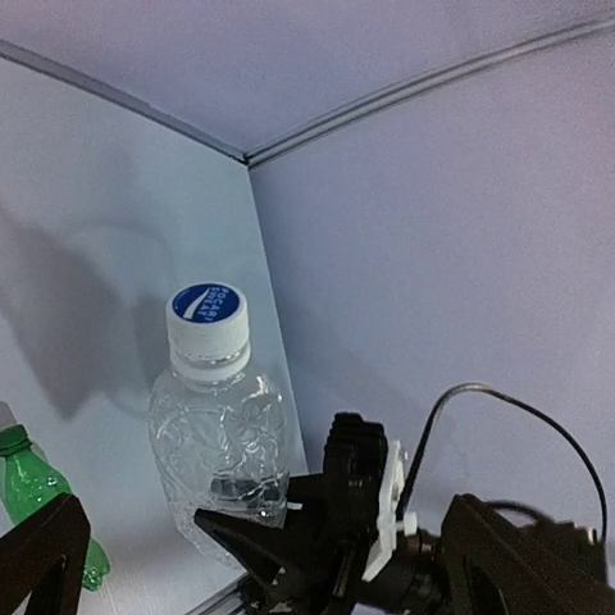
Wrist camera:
Query: Which one is less far from the gripper tips: the labelled bottle @ <219, 438> or the green bottle @ <28, 481>?
(A) the labelled bottle
(B) the green bottle
Result: A
Query: Give the fingertip-relative position of the white cap @ <208, 314>, gripper frame. (Unit: centimeters)
Result: 2.0 centimeters to the left, 1.9 centimeters up, 7.4 centimeters forward
